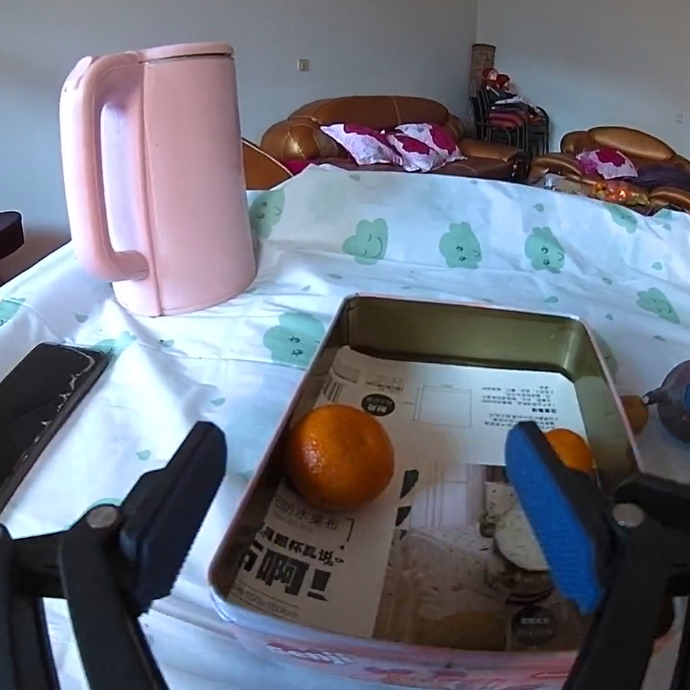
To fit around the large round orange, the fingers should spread 4.5cm.
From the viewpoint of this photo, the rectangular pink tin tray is 25.8cm away.
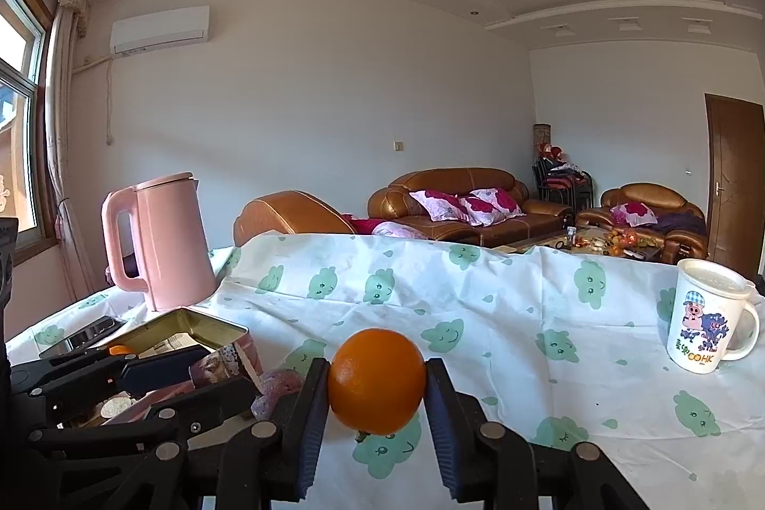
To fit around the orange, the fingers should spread 3.8cm.
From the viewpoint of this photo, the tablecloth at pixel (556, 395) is 22.2cm away.
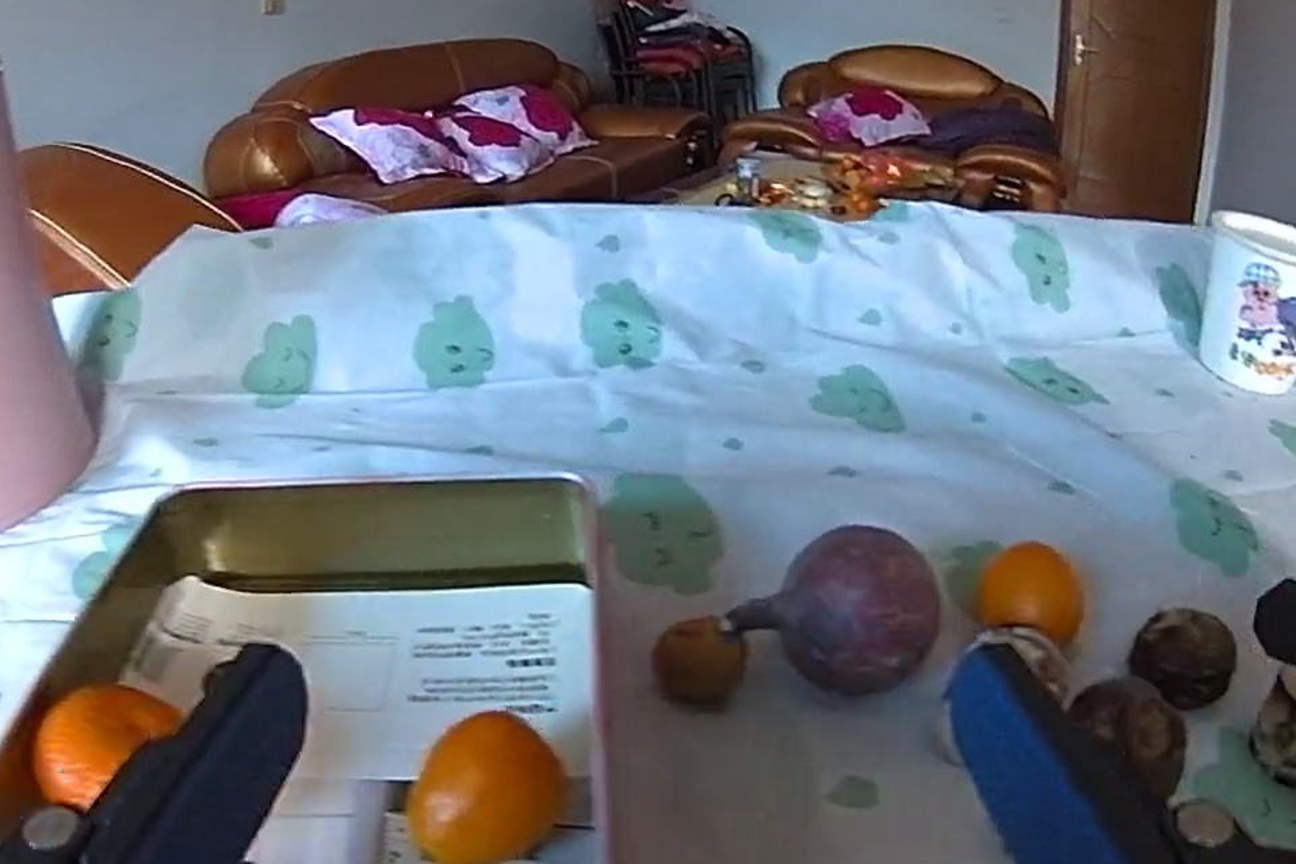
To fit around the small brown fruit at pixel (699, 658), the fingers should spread 2.7cm.
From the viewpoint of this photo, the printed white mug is 38.6cm away.
